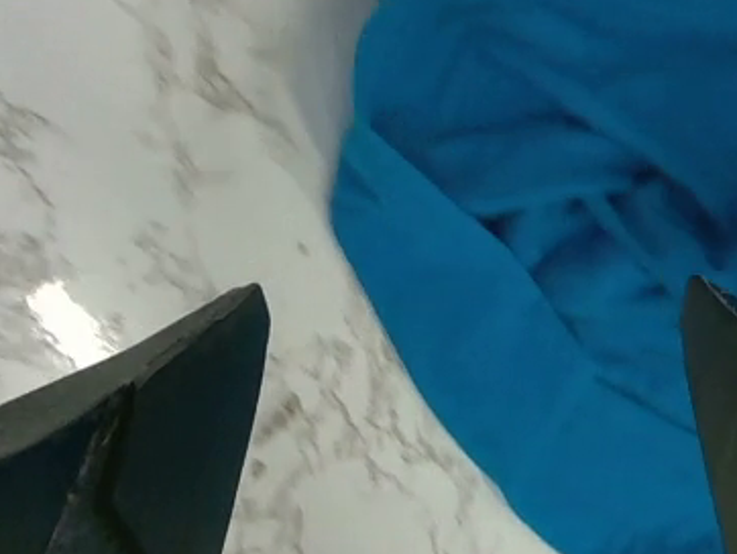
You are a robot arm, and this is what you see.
In this picture, the blue cloth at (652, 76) is left of the gripper or right? Answer: Right.
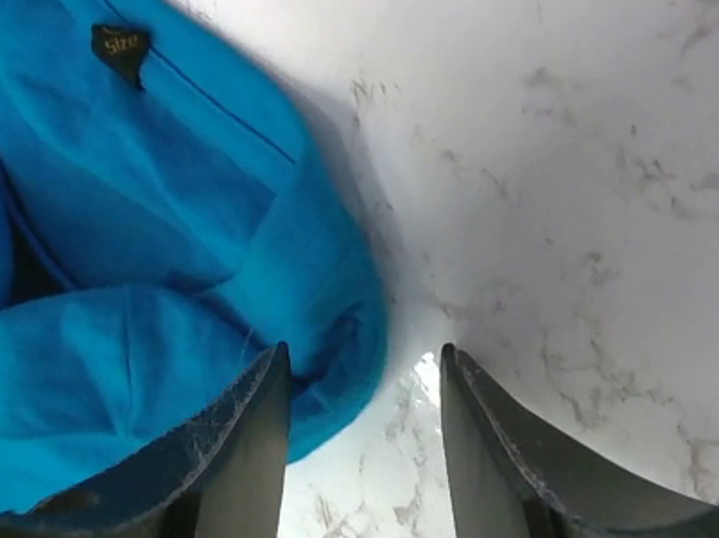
In this picture, the blue cloth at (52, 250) is left of the gripper or right? Answer: Left.
